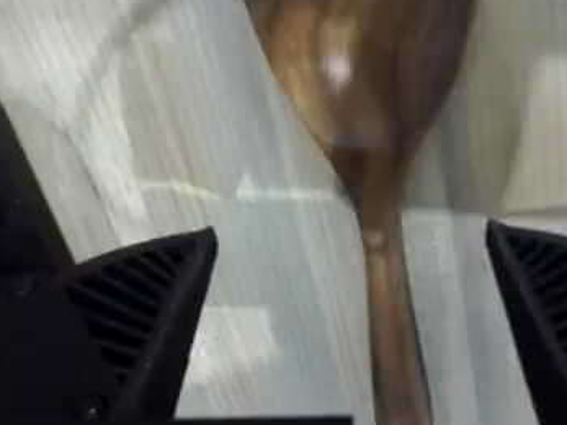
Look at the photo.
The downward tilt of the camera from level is 59 degrees.
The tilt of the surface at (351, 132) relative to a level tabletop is 7 degrees.
